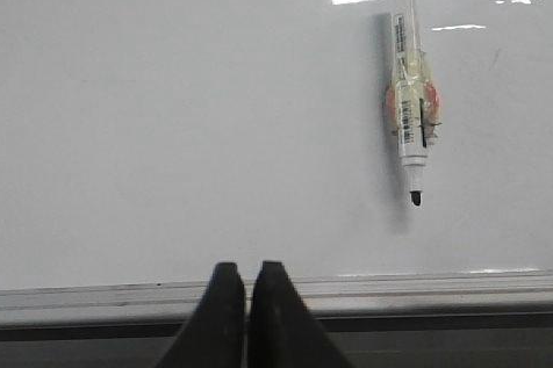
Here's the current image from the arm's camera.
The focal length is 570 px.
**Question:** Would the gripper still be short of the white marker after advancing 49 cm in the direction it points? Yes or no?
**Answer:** No.

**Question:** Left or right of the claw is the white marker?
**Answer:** Right.

